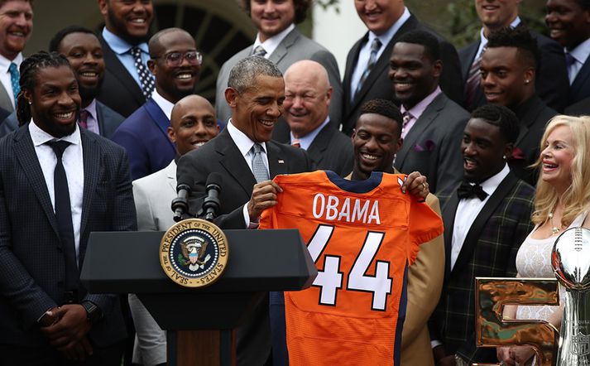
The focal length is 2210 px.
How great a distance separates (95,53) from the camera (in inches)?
606

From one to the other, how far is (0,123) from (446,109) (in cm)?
299

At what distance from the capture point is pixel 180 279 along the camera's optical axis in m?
8.91

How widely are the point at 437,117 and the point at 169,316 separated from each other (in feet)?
19.6

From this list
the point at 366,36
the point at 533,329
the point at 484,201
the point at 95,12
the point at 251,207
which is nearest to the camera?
the point at 533,329

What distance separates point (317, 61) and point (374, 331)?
5.15 metres

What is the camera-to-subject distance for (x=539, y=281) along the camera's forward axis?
28.5 feet

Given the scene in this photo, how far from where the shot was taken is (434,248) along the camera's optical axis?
42.6 feet

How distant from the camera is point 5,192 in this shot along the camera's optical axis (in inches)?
485

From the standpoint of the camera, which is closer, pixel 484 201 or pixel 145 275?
pixel 145 275

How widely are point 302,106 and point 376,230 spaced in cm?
360

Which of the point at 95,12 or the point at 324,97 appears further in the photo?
the point at 95,12

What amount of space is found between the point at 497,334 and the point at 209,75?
19.9 metres

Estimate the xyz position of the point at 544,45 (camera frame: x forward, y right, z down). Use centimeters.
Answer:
(1616, 182, -101)

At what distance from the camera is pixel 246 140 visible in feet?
39.4

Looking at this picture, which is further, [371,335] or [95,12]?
[95,12]

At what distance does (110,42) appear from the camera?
54.6 ft

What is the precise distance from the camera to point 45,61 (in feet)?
42.1

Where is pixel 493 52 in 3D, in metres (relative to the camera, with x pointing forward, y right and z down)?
(15.34, 1.38, -0.90)

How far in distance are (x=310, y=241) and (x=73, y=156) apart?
188 centimetres

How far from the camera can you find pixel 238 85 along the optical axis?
1204 cm

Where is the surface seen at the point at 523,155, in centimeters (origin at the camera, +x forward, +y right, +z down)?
(1424, 147, -18)

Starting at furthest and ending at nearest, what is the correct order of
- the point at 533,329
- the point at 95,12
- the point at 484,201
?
the point at 95,12, the point at 484,201, the point at 533,329
